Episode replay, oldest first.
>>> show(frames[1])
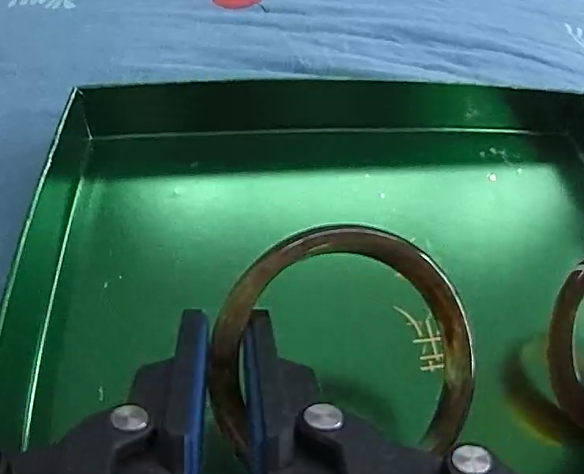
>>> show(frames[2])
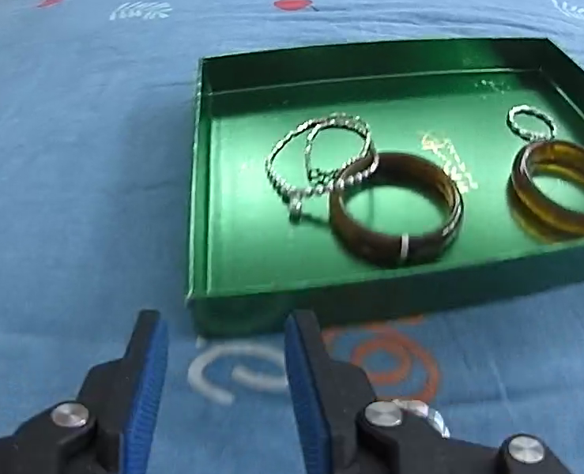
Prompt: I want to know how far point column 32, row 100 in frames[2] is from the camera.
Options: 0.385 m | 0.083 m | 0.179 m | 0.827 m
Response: 0.385 m

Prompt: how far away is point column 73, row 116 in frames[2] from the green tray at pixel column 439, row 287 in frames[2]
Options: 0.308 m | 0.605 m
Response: 0.308 m

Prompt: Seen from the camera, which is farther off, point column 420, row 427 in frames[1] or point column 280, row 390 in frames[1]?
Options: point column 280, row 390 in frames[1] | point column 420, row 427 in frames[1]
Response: point column 420, row 427 in frames[1]

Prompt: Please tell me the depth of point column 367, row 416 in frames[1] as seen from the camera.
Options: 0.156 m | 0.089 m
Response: 0.156 m

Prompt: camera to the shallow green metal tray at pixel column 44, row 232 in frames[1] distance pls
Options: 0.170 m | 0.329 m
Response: 0.170 m

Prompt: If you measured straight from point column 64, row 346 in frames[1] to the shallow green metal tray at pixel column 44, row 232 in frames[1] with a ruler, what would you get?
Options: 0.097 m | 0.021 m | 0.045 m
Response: 0.045 m

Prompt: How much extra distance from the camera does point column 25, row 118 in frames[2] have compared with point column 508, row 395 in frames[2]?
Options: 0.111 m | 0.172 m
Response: 0.172 m

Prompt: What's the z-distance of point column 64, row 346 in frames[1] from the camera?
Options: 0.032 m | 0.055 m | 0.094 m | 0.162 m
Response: 0.162 m

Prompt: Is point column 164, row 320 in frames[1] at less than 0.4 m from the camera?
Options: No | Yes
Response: Yes

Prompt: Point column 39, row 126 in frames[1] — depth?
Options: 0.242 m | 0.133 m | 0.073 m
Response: 0.242 m

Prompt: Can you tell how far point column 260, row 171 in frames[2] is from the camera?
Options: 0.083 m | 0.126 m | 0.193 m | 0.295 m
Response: 0.295 m

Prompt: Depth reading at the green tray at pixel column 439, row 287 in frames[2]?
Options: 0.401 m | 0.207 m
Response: 0.207 m

